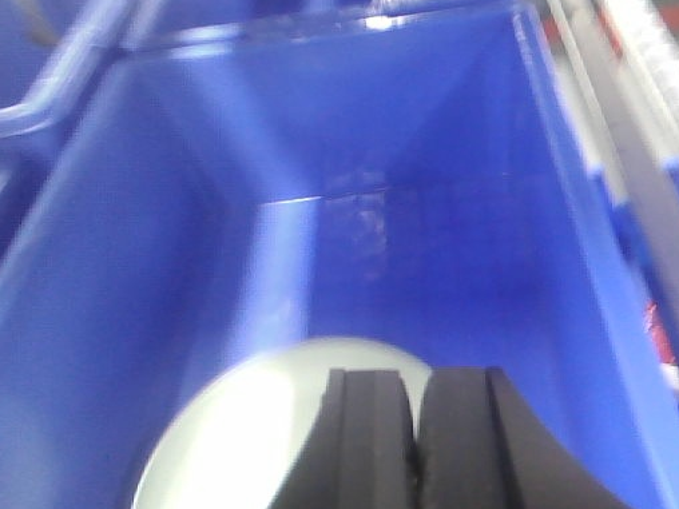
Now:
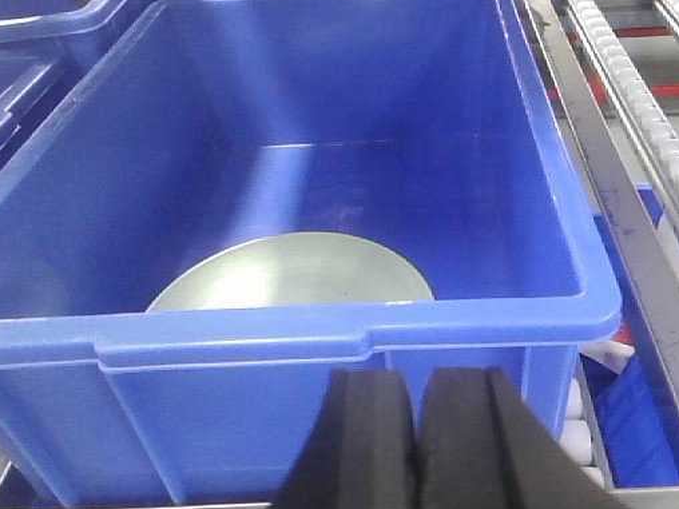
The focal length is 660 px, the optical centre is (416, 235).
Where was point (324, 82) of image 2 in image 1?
[324, 132]
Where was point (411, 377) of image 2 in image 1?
out of view
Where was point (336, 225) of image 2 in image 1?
[353, 310]
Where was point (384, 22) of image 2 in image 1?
[388, 61]
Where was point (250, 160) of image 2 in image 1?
[250, 225]
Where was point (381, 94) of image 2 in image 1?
[392, 139]
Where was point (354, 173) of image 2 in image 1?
[369, 234]
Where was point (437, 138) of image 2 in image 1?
[460, 179]
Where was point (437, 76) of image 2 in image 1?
[455, 115]
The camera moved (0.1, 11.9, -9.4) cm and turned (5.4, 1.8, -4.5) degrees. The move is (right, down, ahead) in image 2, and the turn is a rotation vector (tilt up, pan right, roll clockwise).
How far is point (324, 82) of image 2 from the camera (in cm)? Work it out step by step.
In image 1: (324, 132)
Lens distortion: small
Corrected for the turn = (324, 132) rotated by (-5.4, -1.8, 4.5) degrees = (310, 187)
Shift in y = 187 - 82 = 105 px
Pixels from centre = 187 - 235 = -48 px
Depth = (focal length × move down - pixels from centre × move ahead) / shift = (660 × 11.9 - (-48) × (-9.4)) / 105 = (7854 - 451.2) / 105 = 7402.8 / 105 = 70.5 cm
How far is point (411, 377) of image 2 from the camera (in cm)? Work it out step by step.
In image 1: out of view, so can't triangulate
Depth by eye ≈ 31.0 cm
